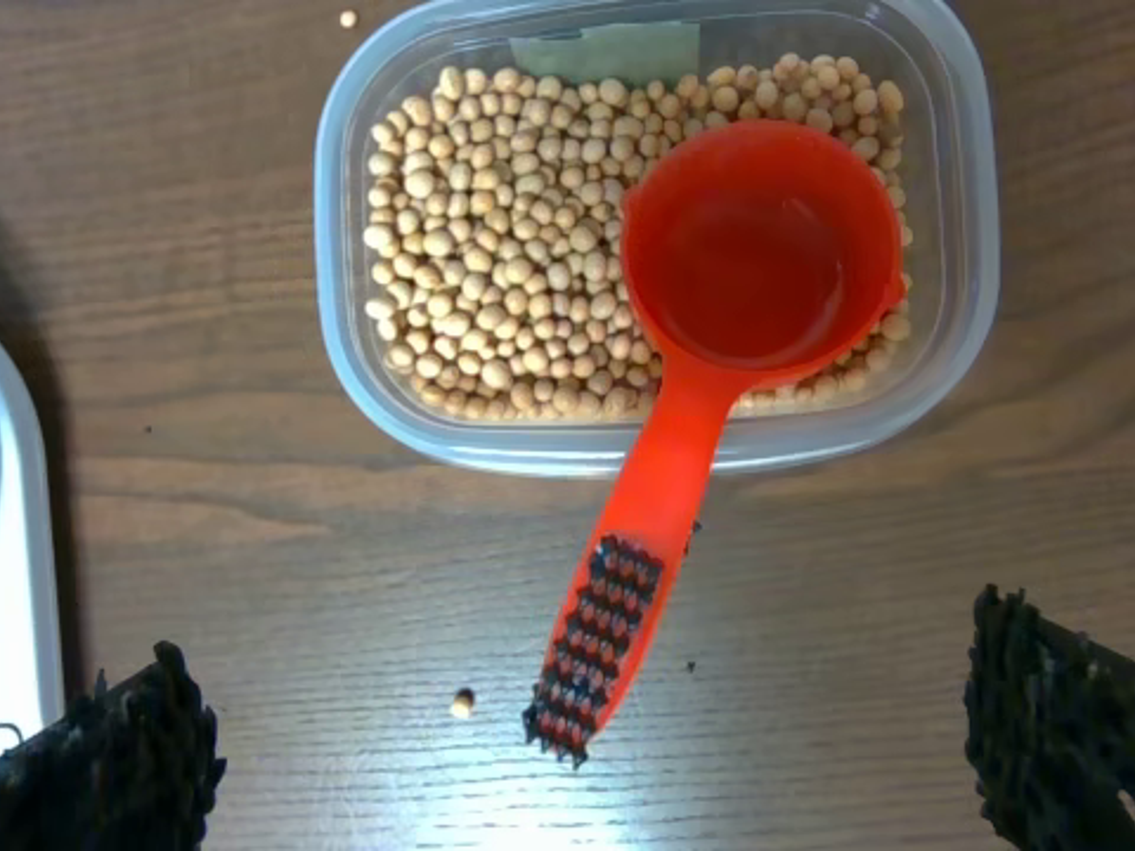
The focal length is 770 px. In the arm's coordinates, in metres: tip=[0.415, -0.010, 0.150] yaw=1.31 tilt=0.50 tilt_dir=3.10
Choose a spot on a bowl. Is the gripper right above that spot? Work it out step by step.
Bowl: at (906, 39)
Where the gripper would land: (600, 598)
Gap right in the image ≈ 0.071 m
Gap up in the image ≈ 0.131 m
Image right, in the arm's axes = (cos(yaw), sin(yaw)) = (cos(1.31), sin(1.31)) = (0.258, 0.966)
Image up, in the arm's axes = (-sin(yaw), cos(yaw)) = (-0.966, 0.258)
Move = gap right · image right + gap up · image up = 0.071 · (0.258, 0.966) + 0.131 · (-0.966, 0.258) = (-0.108, 0.102) m
Goal = tip + move = (0.415, -0.010) + (-0.108, 0.102) = (0.307, 0.092) m
Length of the move = √((-0.108)² + 0.102²) = 0.149 m
Lined up (within 0.02 m)? 0.149 ≥ 0.02, so no
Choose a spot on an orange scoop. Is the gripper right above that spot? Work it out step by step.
Orange scoop: at (760, 249)
Where the gripper would land: (600, 598)
Gap right in the image ≈ 0.038 m
Gap up in the image ≈ 0.084 m
Image right, in the arm's axes = (cos(yaw), sin(yaw)) = (cos(1.31), sin(1.31)) = (0.258, 0.966)
Image up, in the arm's axes = (-sin(yaw), cos(yaw)) = (-0.966, 0.258)
Move = gap right · image right + gap up · image up = 0.038 · (0.258, 0.966) + 0.084 · (-0.966, 0.258) = (-0.071, 0.058) m
Goal = tip + move = (0.415, -0.010) + (-0.071, 0.058) = (0.344, 0.048) m
Length of the move = √((-0.071)² + 0.058²) = 0.092 m
Lined up (within 0.02 m)? 0.092 ≥ 0.02, so no
